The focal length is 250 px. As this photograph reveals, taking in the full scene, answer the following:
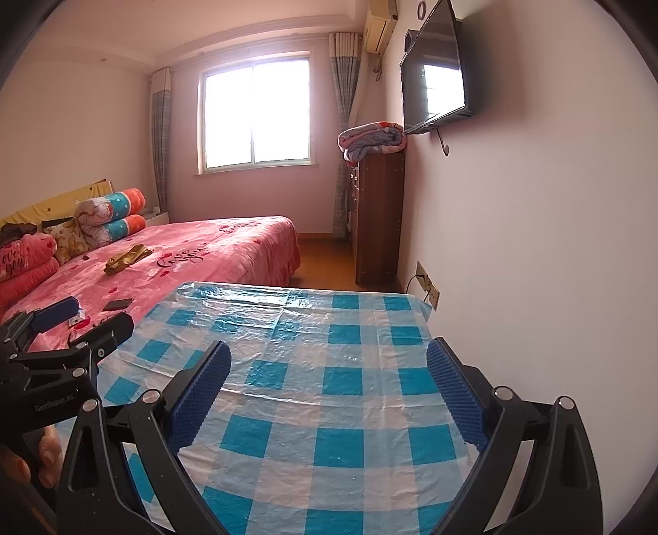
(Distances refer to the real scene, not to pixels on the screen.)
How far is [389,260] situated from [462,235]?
1.055 metres

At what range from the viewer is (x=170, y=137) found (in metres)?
2.422

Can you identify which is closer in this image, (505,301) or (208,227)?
(505,301)

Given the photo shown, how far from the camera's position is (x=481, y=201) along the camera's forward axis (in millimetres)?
640

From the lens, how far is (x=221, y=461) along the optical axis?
21.0 cm

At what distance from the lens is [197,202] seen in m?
2.768

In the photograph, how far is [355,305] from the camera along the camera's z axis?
1.755ft

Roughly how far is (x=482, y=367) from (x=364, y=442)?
548mm

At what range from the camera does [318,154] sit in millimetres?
2545

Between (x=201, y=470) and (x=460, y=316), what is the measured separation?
858 mm

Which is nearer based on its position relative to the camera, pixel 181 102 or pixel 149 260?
pixel 149 260

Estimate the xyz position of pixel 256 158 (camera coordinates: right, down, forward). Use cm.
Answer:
(-89.0, -133.9, 267.1)

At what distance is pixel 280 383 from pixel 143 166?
3474 millimetres

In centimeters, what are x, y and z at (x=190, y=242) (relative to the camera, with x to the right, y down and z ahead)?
(-82.9, -17.5, 131.8)

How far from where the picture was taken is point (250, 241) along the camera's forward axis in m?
1.260

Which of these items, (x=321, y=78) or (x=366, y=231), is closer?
(x=366, y=231)

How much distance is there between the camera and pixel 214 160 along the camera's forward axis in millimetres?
2690
